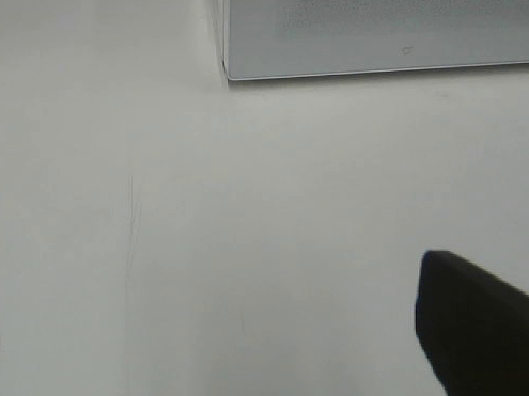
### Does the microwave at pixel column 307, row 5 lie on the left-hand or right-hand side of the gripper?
I'd say right.

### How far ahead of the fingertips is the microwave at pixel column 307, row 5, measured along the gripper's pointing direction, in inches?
The microwave at pixel column 307, row 5 is 15.2 in ahead.

